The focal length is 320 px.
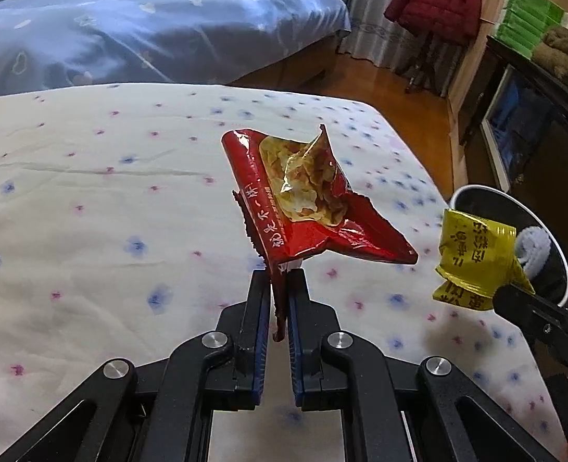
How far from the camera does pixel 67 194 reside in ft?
0.684

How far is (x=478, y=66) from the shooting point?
128.2 cm

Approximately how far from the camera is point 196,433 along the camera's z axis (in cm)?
5.3

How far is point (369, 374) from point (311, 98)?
0.383 m

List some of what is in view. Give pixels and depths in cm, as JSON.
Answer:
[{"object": "flowered bed", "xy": [55, 221], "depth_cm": 19.0}, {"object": "crumpled red snack wrapper", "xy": [305, 205], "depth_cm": 11.4}, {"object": "blue bed", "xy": [123, 28], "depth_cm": 43.9}]

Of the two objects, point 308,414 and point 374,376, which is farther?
point 308,414

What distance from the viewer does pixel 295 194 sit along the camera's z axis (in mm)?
115

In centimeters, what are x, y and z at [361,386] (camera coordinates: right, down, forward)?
(1.7, 3.5, 6.5)

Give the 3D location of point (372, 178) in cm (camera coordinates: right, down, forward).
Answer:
(8.3, -4.8, 29.0)

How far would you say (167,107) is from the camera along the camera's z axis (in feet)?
1.032

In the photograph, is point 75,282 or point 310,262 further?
point 310,262

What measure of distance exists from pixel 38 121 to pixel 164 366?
333 mm

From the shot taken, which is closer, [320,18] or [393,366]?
[393,366]

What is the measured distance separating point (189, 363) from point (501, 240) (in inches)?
6.50

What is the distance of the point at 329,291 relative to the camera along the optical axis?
204 millimetres

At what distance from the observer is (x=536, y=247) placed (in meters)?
0.316

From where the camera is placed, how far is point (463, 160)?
3.928 feet

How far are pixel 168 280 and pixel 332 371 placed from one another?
0.450 feet
